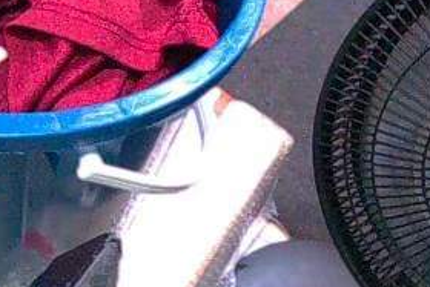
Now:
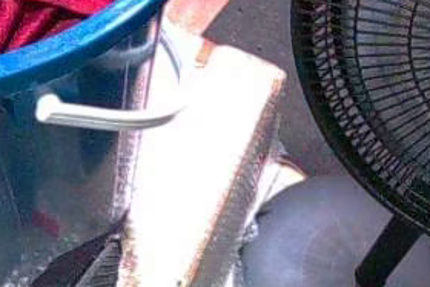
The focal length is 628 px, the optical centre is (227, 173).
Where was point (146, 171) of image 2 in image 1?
[144, 211]
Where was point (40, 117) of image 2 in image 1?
[81, 175]
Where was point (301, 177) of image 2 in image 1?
[285, 237]
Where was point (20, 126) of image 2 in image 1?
[59, 176]
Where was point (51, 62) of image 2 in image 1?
[103, 126]
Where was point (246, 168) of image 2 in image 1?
[239, 225]
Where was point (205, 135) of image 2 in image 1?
[206, 186]
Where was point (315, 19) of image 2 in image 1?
[340, 109]
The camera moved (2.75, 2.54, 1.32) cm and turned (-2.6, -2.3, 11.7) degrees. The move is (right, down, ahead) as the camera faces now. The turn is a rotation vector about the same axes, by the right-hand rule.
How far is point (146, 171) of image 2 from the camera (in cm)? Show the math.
In image 1: (144, 211)
Lens distortion: small
Corrected for the turn = (144, 211) rotated by (2.6, 2.3, -11.7) degrees = (176, 196)
Shift in x = 176 − 146 = 30 px
Pixels from centre = 176 − 227 = -51 px
Depth = (focal length × move right − pixels from centre × move ahead) / shift = (628 × 2.75 − (-51) × 1.32) / 30 = (1727 − (-67.32)) / 30 = 1794.32 / 30 = 59.8 cm
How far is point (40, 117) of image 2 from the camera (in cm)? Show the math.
In image 1: (81, 175)
Lens distortion: small
Corrected for the turn = (81, 175) rotated by (2.6, 2.3, -11.7) degrees = (108, 174)
Shift in x = 108 − 40 = 68 px
Pixels from centre = 108 − 227 = -119 px
Depth = (focal length × move right − pixels from centre × move ahead) / shift = (628 × 2.75 − (-119) × 1.32) / 68 = (1727 − (-157.08)) / 68 = 1884.08 / 68 = 27.7 cm
